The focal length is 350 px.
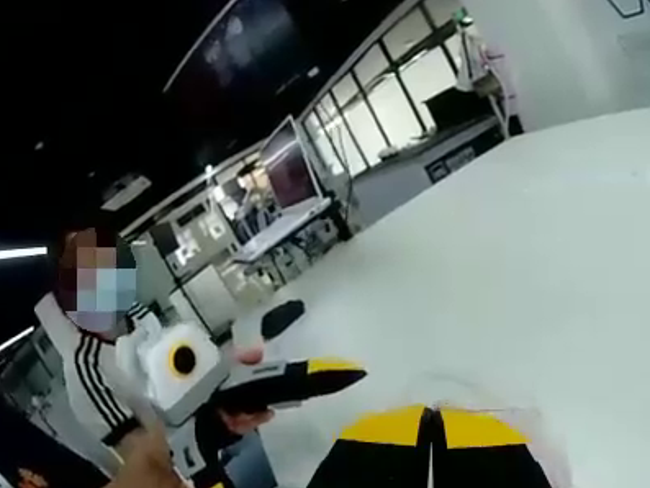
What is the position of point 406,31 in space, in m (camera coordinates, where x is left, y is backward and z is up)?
(-0.861, -3.696, 2.692)

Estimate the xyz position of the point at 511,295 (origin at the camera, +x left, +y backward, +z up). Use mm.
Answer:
(-191, -318, -55)

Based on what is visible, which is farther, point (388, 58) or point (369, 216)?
point (388, 58)

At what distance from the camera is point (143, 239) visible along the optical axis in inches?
210.35

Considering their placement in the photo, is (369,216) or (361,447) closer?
(361,447)

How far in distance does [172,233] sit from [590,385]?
402.7cm

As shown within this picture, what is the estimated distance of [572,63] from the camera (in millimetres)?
1802

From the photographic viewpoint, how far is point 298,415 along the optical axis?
345mm

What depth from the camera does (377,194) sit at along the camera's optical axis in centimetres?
304.8

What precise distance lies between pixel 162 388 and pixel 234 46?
2.894 ft

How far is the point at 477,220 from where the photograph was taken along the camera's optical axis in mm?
573

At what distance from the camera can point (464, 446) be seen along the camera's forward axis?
74 mm

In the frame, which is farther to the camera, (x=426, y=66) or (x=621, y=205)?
(x=426, y=66)

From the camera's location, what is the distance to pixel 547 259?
332mm

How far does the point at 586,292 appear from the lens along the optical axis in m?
0.24

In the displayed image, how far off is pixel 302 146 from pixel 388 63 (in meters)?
4.14

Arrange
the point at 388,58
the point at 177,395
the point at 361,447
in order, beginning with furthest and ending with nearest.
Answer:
1. the point at 388,58
2. the point at 177,395
3. the point at 361,447

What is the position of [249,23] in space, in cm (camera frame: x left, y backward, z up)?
(23.7, -76.2, 56.2)

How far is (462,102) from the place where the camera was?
3200 mm

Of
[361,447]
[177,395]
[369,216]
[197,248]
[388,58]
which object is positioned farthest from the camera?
[197,248]

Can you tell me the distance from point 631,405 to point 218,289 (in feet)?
12.94

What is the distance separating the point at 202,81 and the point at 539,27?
2428mm

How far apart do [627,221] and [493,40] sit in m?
2.79
